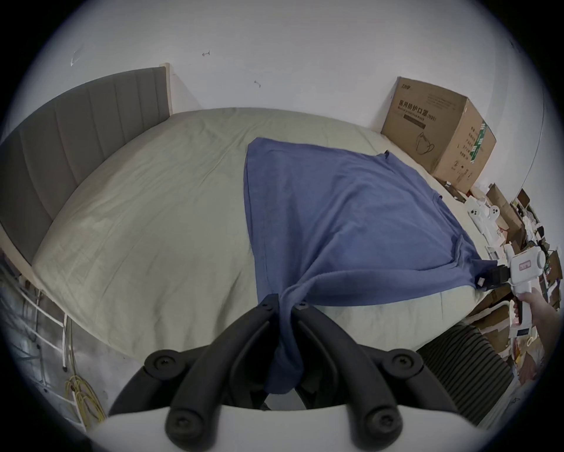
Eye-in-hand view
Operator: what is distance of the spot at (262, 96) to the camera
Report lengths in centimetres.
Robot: Somewhere near 82.5 centimetres.
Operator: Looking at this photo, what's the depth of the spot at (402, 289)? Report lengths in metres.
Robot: Estimated at 0.175 metres.
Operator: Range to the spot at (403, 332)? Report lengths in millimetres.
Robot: The depth is 149 millimetres.
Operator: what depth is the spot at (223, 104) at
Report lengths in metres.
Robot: It's roughly 0.832 metres from the lens.
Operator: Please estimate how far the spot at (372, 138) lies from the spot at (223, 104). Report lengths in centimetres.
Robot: About 92.2 centimetres.
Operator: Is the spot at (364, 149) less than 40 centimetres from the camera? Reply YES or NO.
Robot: NO
